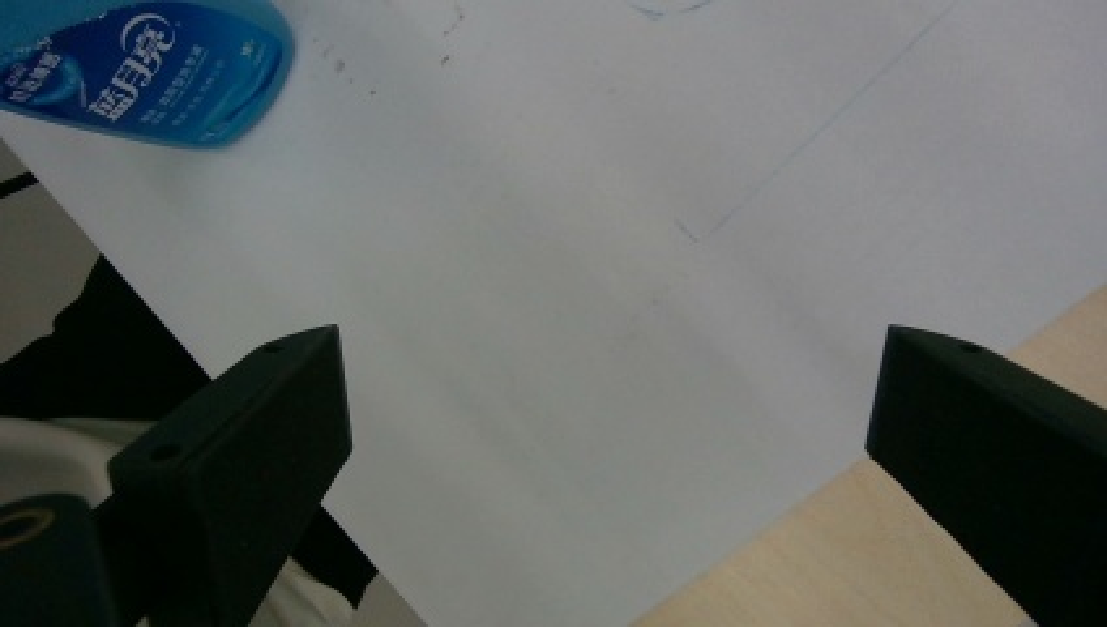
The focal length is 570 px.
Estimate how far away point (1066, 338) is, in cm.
28.4
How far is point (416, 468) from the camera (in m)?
0.351
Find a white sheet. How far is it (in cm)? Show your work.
Pixel: (588, 262)
Opposite edges: (157, 313), (1058, 313)
Apparent size = 1058 − 157 = 901 px
Physical size ≈ 52.1 cm
Depth = focal length × physical size ÷ apparent size = 570 × 52.1 ÷ 901 = 33.0 cm
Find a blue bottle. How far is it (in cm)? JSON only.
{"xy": [157, 71], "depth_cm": 26.1}
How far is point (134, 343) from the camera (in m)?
0.627
